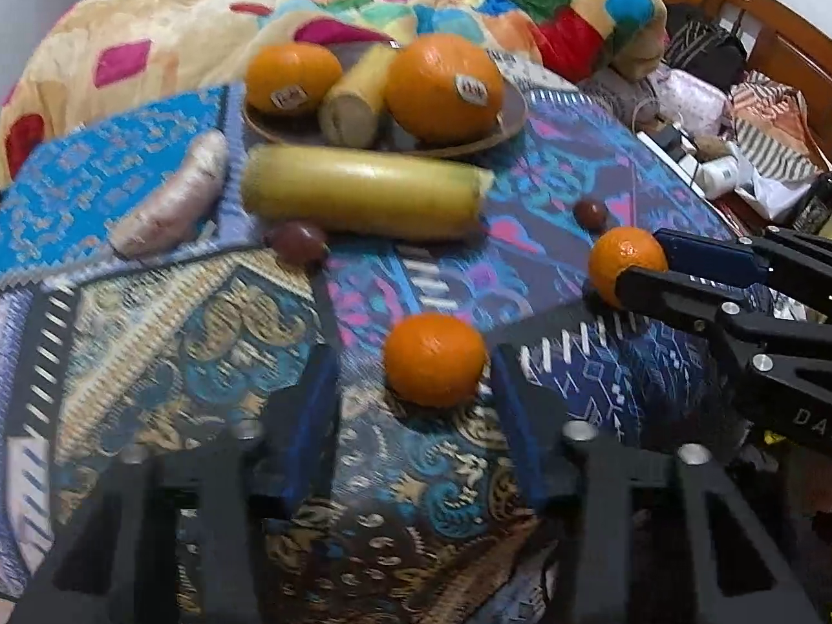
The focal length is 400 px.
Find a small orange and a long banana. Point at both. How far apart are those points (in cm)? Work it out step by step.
Small orange: at (434, 359), depth: about 11.3 cm
Long banana: at (359, 199), depth: about 16.5 cm
Difference across the image: about 6.1 cm
Depth difference = 16.5 - 11.3 = 5.2 cm
Straight-line distance = sqrt(difference across the image^2 + depth difference^2) = sqrt(6.1^2 + 5.2^2) = 8.0 cm
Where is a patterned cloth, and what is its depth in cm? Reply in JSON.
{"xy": [155, 341], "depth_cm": 13.4}
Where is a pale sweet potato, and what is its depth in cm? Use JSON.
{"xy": [174, 212], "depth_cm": 16.4}
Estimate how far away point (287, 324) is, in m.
0.148
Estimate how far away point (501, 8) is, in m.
0.651
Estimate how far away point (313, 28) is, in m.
0.432
